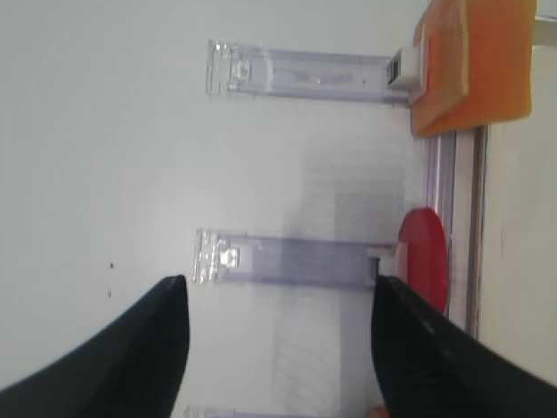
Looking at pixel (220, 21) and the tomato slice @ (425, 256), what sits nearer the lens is the tomato slice @ (425, 256).
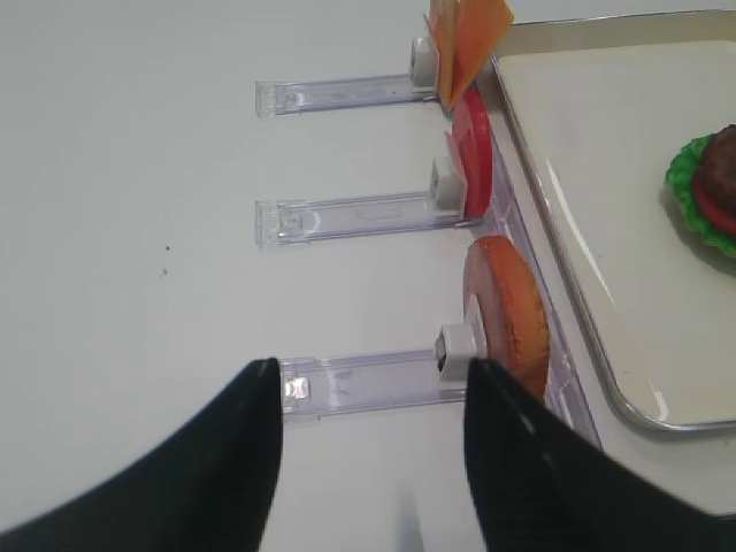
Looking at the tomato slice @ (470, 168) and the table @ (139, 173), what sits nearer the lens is the tomato slice.
